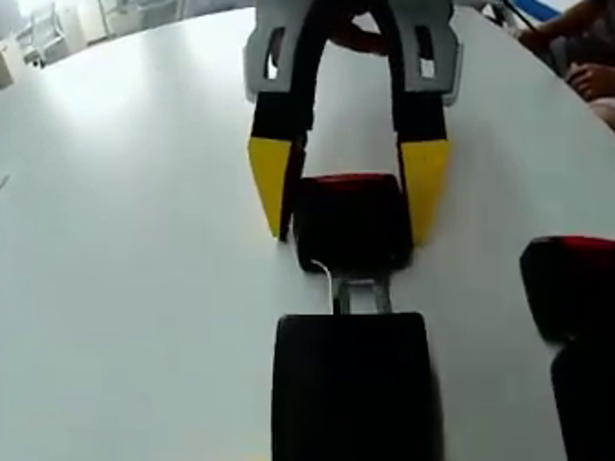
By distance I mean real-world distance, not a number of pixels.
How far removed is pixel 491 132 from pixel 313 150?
13.0cm

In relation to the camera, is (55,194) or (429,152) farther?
(55,194)

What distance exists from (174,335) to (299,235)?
0.071 metres

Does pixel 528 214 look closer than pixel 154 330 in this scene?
No

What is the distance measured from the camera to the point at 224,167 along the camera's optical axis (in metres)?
0.243

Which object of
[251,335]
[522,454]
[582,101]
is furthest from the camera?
[582,101]

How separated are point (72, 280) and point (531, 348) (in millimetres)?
236

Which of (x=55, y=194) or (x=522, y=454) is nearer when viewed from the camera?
(x=522, y=454)

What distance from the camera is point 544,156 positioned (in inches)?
9.14

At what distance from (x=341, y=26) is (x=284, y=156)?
0.283 feet

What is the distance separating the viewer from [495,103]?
288 millimetres

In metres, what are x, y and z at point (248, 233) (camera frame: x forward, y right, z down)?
(0.199, -0.031, 0.001)

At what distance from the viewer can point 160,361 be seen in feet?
0.495

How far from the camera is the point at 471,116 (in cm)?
27.2

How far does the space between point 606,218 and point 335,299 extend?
17.7 cm

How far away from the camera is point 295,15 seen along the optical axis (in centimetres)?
16.7

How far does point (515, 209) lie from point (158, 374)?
0.200m

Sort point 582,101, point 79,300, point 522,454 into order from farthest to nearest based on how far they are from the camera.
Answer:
point 582,101
point 79,300
point 522,454

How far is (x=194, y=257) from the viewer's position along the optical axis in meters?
0.191

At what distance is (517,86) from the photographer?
12.44 inches

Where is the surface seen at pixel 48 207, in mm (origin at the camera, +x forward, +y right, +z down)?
(244, -195, -24)

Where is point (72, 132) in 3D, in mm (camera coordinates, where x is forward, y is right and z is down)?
(330, -236, -105)

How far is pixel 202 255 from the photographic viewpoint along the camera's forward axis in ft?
0.629
